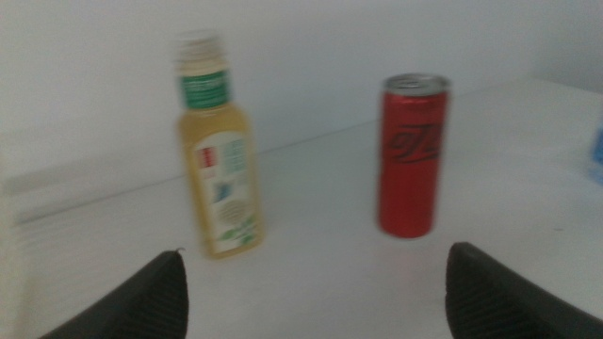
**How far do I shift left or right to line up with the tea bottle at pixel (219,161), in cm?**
Left 7.6 centimetres

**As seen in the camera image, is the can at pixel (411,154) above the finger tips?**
Yes

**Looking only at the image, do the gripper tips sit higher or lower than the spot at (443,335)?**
Higher

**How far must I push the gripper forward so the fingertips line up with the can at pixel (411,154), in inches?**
9.6 inches

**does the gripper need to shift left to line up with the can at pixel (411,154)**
No

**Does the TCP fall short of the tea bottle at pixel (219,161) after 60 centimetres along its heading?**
No

